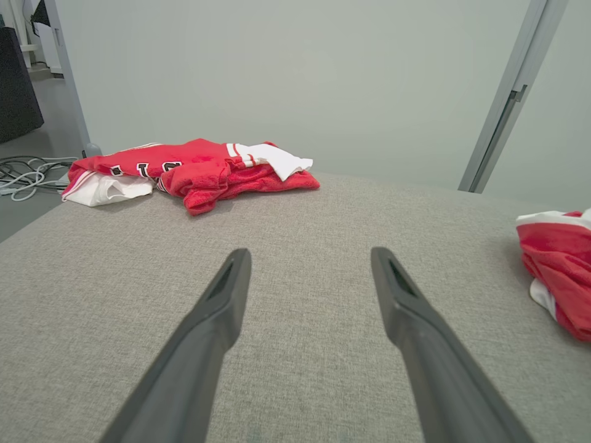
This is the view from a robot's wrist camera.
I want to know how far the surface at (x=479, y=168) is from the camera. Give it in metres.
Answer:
Around 0.711 m.
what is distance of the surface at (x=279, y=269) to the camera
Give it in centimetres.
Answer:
It's 25.7 cm away.
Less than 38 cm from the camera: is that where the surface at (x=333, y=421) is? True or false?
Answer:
True.
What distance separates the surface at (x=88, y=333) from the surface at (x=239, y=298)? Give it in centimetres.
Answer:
The distance is about 17.7 cm.
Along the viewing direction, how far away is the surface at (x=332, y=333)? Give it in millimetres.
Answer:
Roughly 206 mm from the viewpoint.
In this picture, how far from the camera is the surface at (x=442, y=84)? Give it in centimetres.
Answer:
62.7 cm.
